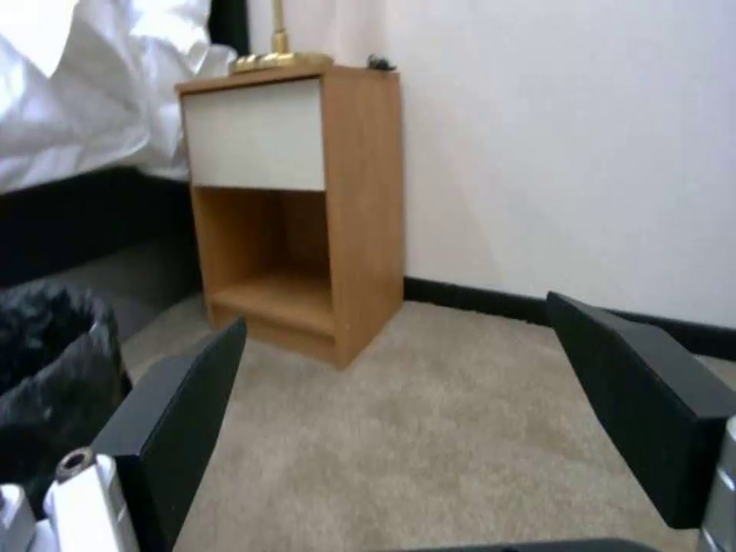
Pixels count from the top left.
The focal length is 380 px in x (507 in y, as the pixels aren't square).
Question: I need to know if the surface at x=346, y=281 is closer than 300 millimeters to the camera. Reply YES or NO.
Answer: NO

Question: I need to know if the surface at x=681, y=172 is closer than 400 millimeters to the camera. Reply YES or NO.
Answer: NO

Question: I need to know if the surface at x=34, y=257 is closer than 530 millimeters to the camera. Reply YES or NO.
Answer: NO

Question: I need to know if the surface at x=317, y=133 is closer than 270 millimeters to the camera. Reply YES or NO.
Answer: NO

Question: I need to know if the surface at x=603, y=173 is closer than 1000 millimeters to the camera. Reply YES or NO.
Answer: YES

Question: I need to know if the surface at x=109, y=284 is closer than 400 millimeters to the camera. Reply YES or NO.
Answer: NO

